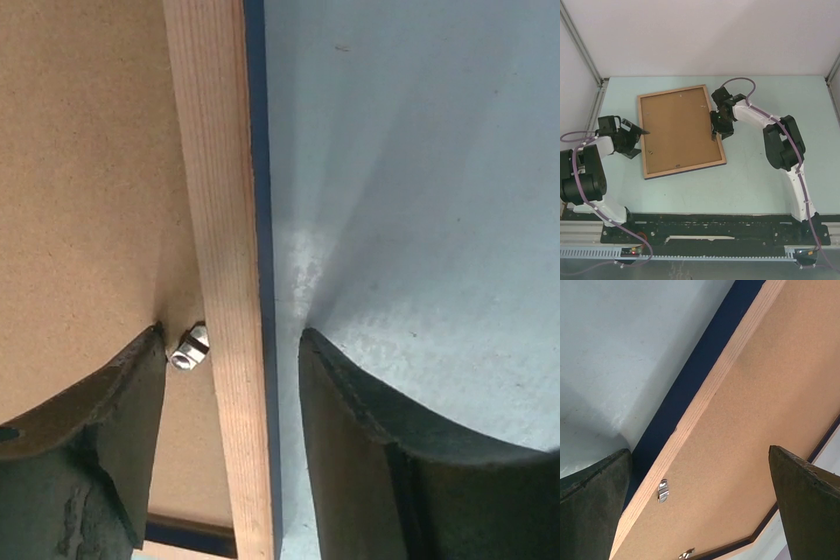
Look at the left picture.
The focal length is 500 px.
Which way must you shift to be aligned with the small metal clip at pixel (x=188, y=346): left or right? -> Left
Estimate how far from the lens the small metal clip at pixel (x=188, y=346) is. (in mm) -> 158mm
